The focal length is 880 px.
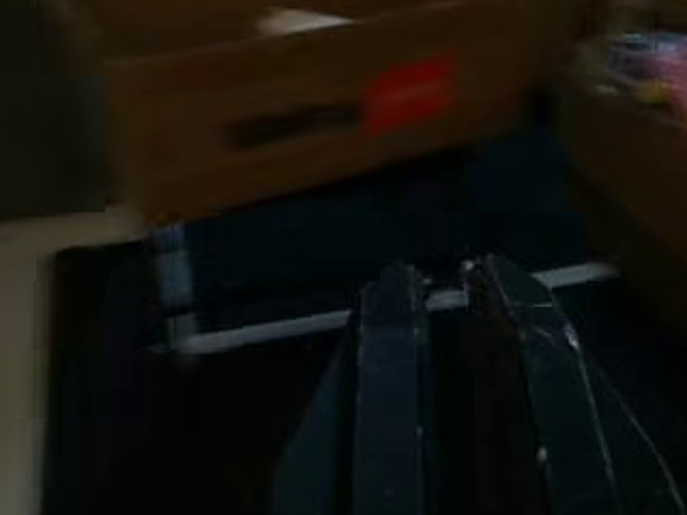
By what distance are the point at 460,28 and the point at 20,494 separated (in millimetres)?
740

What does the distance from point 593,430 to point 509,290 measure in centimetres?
2.3

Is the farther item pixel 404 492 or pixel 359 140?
pixel 359 140

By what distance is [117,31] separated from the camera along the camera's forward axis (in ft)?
3.14

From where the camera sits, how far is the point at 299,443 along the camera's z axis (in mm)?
77

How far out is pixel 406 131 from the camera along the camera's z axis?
856mm

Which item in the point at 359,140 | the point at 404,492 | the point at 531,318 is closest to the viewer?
the point at 404,492

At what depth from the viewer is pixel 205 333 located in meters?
1.23

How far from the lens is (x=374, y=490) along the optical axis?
0.07m

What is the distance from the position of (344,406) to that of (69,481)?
1.06 m

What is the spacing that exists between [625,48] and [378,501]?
3.739 feet

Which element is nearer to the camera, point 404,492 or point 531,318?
point 404,492

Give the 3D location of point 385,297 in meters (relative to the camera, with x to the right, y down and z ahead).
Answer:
(0.004, 0.004, 0.091)

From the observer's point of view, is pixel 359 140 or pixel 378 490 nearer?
pixel 378 490

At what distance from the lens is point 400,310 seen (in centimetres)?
8.9

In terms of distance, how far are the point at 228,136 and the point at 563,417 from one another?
0.72 m

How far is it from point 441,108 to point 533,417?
800 millimetres

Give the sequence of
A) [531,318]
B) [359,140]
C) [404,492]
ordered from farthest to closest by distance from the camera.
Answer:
[359,140] > [531,318] > [404,492]

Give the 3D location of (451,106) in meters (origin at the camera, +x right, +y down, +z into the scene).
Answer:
(0.109, -0.152, 0.864)

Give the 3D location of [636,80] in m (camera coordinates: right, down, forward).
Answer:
(0.371, -0.223, 1.073)

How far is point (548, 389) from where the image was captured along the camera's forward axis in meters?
0.08

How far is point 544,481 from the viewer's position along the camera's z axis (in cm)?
7.3

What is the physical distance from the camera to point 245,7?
39.53 inches
